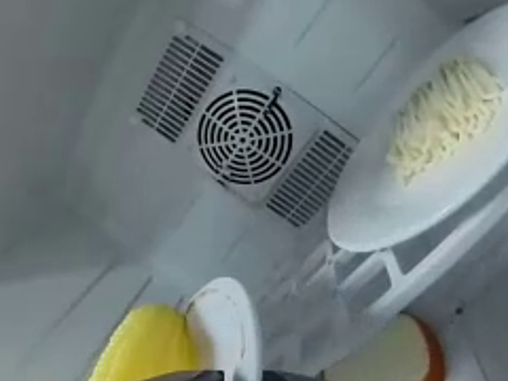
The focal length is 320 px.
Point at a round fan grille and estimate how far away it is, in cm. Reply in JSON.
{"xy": [248, 132], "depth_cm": 24.8}
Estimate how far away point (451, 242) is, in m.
0.10
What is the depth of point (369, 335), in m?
0.11
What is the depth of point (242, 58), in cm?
23.4
